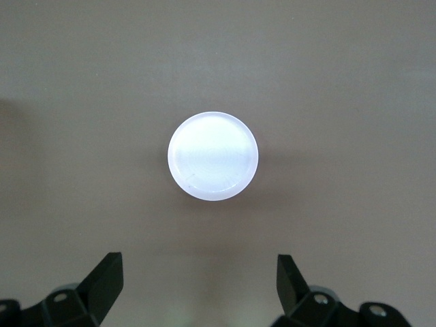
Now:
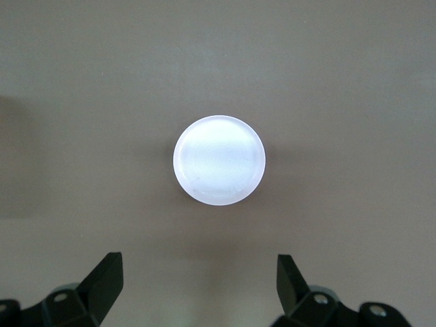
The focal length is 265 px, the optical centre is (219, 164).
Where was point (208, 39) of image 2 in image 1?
[198, 38]
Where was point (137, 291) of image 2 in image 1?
[136, 289]
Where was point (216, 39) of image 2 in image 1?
[207, 38]
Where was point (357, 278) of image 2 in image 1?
[355, 271]
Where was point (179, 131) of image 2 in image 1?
[173, 128]
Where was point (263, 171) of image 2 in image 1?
[257, 165]
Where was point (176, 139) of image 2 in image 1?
[170, 136]
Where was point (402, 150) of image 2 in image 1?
[393, 141]
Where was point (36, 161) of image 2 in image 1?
[34, 162]
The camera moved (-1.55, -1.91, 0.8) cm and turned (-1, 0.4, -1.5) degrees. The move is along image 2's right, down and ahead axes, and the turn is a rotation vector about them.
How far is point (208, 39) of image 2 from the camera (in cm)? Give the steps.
Same point in image 1: (198, 38)
Lens distortion: small
Corrected for the turn = (198, 38) rotated by (1, -0.4, 1.5) degrees = (199, 32)
Shift in x = 199 - 208 = -9 px, too small to triangulate
Depth ~ 49.4 cm
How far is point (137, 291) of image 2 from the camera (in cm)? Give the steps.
Same point in image 1: (136, 289)
Lens distortion: small
Corrected for the turn = (136, 289) rotated by (1, -0.4, 1.5) degrees = (131, 281)
Shift in y = 281 - 291 = -10 px
Pixels from centre = 281 - 164 = 117 px
Depth = (focal length * move down - pixels from centre * move ahead) / shift = (265 * (-1.91) - 117 * 0.8) / (-10) = (-506.15 - 93.6) / (-10) = -599.75 / (-10) = 60.0 cm
